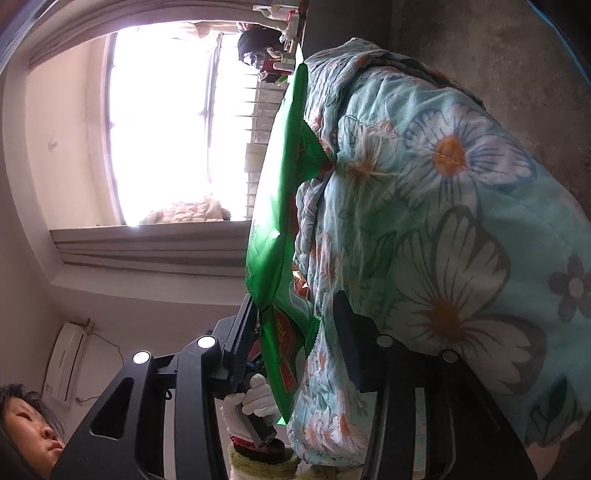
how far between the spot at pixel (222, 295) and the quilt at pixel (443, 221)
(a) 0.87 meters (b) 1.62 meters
b
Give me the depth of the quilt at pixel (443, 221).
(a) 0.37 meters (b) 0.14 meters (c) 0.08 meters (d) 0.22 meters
c
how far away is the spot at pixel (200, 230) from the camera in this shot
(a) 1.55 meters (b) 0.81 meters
a
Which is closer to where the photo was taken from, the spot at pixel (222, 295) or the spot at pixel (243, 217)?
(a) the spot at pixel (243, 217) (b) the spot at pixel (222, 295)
b
